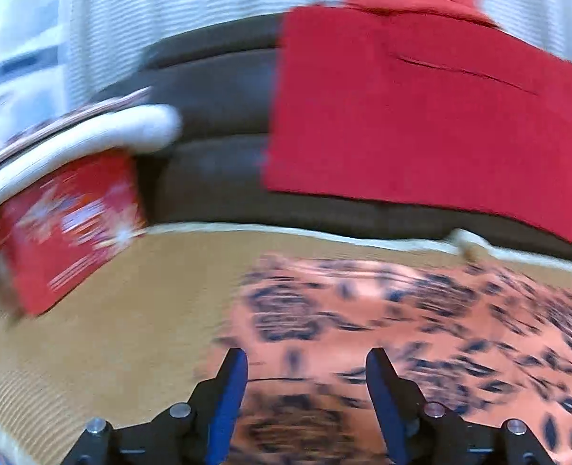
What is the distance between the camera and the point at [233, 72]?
Measured from the camera, the point at [233, 72] is 61.9 cm away.
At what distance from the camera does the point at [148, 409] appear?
Looking through the camera, the point at [148, 409] is about 20.9 cm away.
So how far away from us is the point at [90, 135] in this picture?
Looking through the camera, the point at [90, 135] is about 34.3 cm away.
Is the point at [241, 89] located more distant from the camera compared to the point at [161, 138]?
yes
